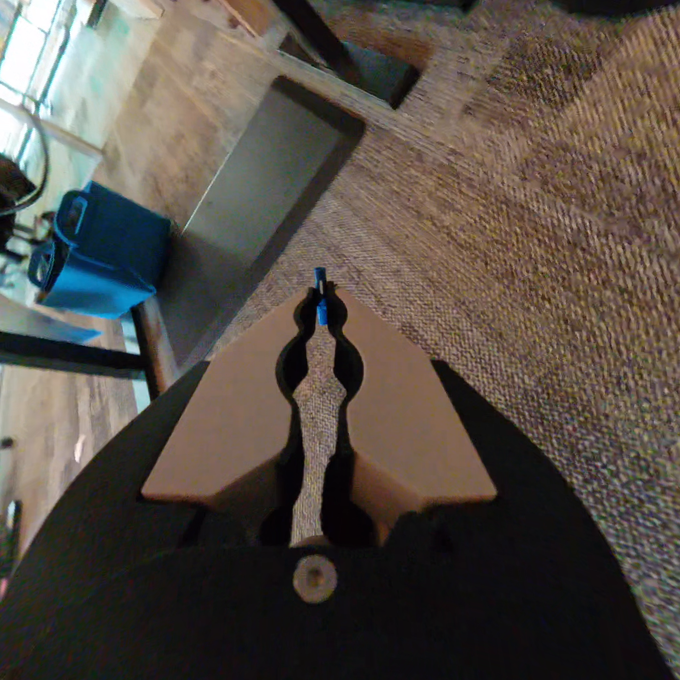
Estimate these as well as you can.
(1) which is nearer, point (474, 13) or point (197, 199)
Solution: Point (474, 13)
(2) Can you tell how far point (247, 506) is from the camera?
Solution: About 6.8 centimeters
(3) I want to know how far point (648, 245) is from point (197, 199).
Solution: About 117.3 centimeters
(4) If you measured straight from point (206, 247) to the blue bin located at (105, 251) with a ruler, what would you get?
Solution: About 32.2 centimeters
(5) does point (648, 245) sit closer to the lens than the blue bin located at (105, 251) does
Answer yes or no.
Solution: Yes
(6) Which is further off, point (148, 381) or point (13, 506)?
Solution: Point (13, 506)
(7) Estimate the distance between the camera and point (206, 247).
Solution: About 105.3 centimeters
